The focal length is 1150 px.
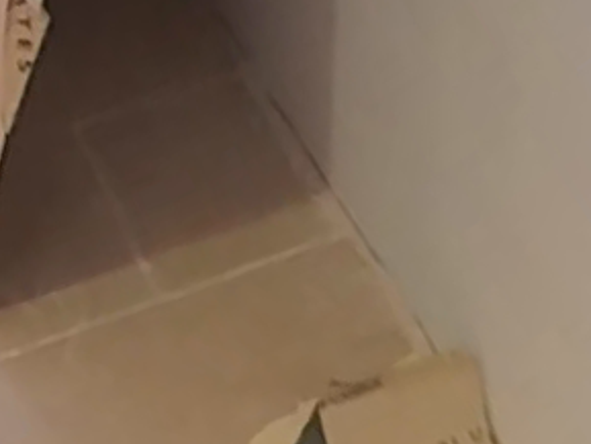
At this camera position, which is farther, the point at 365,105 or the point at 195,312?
the point at 365,105

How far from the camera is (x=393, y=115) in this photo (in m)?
1.05

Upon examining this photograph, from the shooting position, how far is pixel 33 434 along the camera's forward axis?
779 mm

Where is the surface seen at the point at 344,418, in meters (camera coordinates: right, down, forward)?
(0.032, 0.127, 0.738)

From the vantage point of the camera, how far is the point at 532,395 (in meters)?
1.20

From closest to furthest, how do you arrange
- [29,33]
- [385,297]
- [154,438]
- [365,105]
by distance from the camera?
[29,33], [154,438], [385,297], [365,105]

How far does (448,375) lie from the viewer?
0.76m

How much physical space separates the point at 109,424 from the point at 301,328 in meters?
0.16

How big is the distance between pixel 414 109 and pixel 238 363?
0.34 meters

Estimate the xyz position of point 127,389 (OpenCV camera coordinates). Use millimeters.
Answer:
(-118, 118, 802)

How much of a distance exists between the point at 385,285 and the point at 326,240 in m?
0.06

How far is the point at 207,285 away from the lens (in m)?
0.86

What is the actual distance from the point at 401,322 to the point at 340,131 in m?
0.25

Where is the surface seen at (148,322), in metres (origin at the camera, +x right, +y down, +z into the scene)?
(-0.108, 0.073, 0.836)

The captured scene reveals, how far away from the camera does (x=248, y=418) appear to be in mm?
790

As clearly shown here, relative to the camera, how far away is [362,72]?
40.09 inches

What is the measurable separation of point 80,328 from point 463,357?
0.28m

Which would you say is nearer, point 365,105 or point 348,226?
point 348,226

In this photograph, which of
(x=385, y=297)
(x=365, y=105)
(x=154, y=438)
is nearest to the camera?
(x=154, y=438)

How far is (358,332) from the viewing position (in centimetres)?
83.6

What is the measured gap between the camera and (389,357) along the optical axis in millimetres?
821

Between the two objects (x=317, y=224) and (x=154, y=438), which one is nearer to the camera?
(x=154, y=438)

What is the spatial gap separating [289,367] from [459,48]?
366mm
